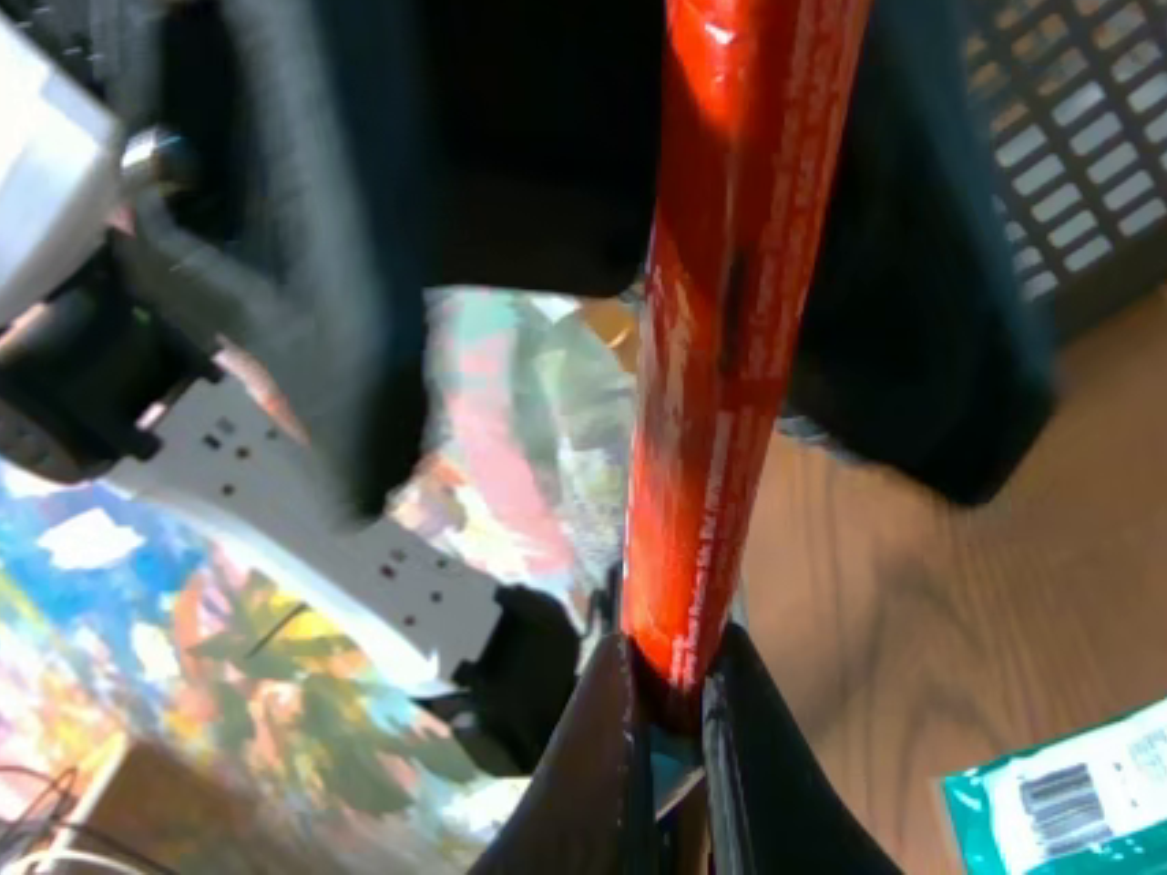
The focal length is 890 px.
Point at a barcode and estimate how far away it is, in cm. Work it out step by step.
Position in the image: (1059, 797)
Endpoints: (1032, 822), (1099, 800)
Size in the image = √((1099 − 1032)² + (822 − 800)²) = 71 px
Physical size ≈ 2.9 cm
Depth = focal length × physical size / size in the image = 890 × 2.9 / 71 = 36.4 cm
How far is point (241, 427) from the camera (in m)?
0.415
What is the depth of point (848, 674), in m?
0.511
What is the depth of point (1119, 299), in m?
0.556
